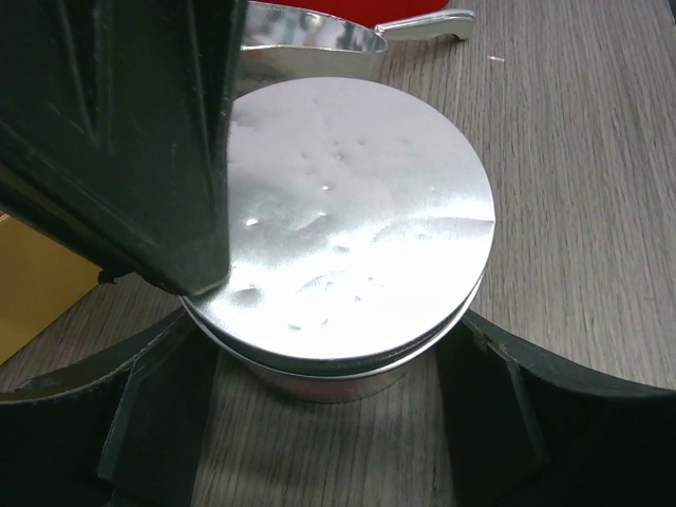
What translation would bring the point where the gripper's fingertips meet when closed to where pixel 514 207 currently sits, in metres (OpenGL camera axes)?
(0.078, 0.039, -0.026)

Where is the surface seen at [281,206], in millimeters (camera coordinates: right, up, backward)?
(-13, 12, -97)

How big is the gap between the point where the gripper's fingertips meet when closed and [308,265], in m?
0.061

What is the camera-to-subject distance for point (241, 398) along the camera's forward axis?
0.471 feet

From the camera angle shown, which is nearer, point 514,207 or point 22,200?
point 22,200

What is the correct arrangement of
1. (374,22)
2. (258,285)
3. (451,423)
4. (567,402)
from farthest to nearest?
(374,22) → (451,423) → (258,285) → (567,402)

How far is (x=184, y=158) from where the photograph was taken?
7.1 cm

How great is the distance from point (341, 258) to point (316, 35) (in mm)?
149

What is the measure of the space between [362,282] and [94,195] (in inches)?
2.06

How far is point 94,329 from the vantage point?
0.159 meters

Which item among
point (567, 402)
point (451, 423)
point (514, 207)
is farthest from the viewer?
point (514, 207)

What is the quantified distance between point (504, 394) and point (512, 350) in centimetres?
1.2

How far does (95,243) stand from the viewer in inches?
2.89

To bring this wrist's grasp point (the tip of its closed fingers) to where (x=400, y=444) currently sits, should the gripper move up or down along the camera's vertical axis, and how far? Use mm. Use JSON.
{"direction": "down", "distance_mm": 43}

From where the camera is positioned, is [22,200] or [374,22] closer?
[22,200]

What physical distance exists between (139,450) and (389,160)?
8.3 cm

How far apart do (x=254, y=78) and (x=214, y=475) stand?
0.139 meters

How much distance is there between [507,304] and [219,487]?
118mm

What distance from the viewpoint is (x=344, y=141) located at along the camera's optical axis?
106 mm

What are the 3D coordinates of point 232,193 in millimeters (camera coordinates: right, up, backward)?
(-25, 15, -99)

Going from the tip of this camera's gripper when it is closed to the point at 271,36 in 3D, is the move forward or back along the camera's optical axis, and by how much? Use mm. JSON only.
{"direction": "forward", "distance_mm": 48}

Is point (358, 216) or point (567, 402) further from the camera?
point (358, 216)

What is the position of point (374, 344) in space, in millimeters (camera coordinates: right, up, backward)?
(7, -18, -84)

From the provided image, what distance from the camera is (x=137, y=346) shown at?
9.4 cm

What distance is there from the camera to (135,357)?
0.088m

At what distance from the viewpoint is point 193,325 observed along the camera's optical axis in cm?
11.1

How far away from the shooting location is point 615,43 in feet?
0.728
